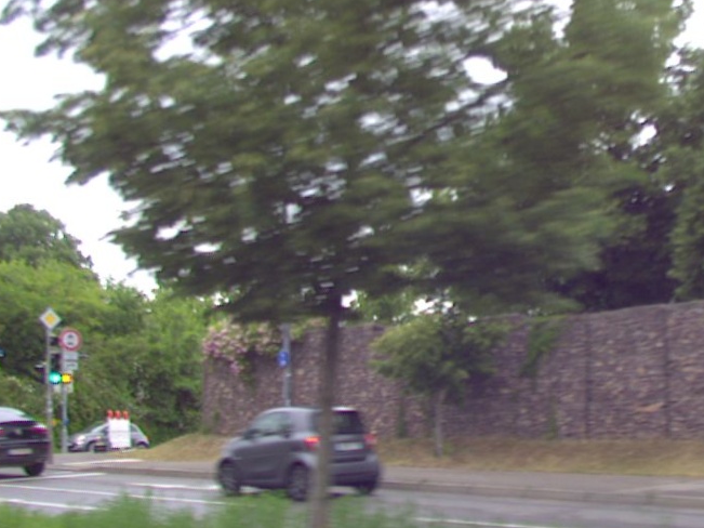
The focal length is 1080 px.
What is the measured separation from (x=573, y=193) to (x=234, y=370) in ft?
85.2

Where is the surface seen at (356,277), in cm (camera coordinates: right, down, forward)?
(5, 9, 733)

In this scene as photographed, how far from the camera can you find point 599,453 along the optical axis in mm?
22762

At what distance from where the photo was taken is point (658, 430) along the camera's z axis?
22.3m

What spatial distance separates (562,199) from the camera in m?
7.74

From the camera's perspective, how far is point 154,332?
5779 cm

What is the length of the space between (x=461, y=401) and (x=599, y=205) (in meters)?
17.4

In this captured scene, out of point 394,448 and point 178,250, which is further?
point 394,448

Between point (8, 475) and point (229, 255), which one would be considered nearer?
point (229, 255)

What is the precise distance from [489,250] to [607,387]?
16.5 metres

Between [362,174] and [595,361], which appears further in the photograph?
[595,361]

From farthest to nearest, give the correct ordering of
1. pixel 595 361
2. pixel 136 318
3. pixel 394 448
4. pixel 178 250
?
pixel 136 318, pixel 595 361, pixel 394 448, pixel 178 250

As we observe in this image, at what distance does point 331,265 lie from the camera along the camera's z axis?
732 centimetres

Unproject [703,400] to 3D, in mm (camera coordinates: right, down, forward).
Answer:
(7362, 2744, 21745)

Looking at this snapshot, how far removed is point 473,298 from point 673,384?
1535 cm

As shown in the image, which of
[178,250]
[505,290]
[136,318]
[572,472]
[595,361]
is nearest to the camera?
[505,290]

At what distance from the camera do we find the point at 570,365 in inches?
948

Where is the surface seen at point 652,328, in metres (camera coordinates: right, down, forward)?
(6.49, 1.31, 22.68)

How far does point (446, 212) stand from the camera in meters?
8.98

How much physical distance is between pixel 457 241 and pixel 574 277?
0.97 meters

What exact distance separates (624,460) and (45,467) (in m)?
12.7

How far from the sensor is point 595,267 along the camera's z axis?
321 inches

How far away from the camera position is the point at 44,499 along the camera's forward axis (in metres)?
21.4
